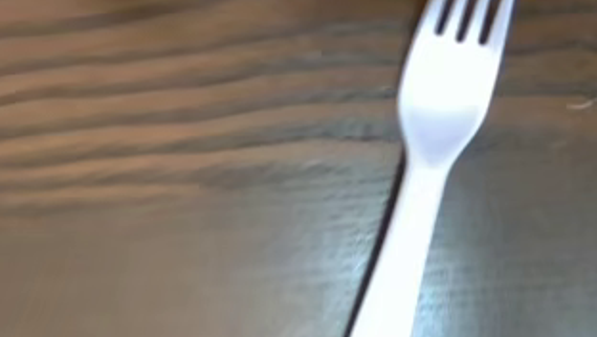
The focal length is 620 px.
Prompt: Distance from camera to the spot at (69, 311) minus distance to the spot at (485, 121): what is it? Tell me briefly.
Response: Looks like 32 mm.

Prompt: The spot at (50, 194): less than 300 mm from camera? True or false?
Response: true

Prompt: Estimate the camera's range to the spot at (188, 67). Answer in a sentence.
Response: The depth is 187 mm.

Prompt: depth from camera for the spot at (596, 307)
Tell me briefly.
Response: Approximately 192 mm.

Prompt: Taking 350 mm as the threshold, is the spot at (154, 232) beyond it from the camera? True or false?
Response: false

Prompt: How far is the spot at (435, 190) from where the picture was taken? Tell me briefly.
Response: Approximately 187 mm.

